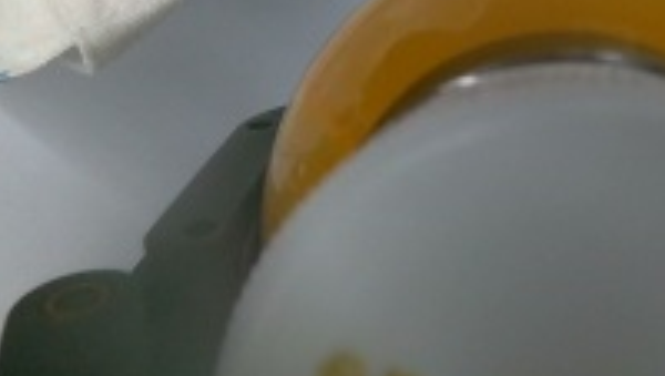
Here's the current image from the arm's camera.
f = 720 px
Prompt: camera to pixel (x=137, y=101) distance pls
Give it in centimetres. Round it. Write numbers in words.
Response: twenty-nine centimetres

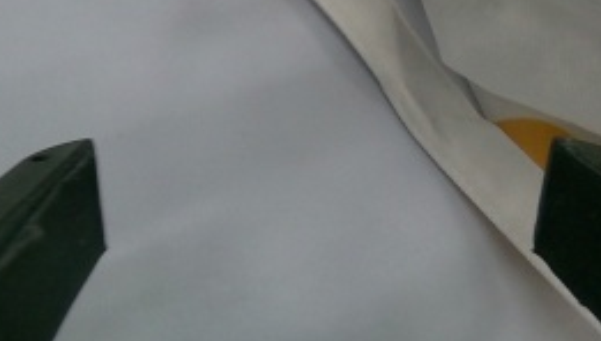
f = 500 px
Prompt: camera to pixel (x=240, y=38) distance pls
Give it in centimetres. Round it. Write numbers in words.
Response: eighteen centimetres

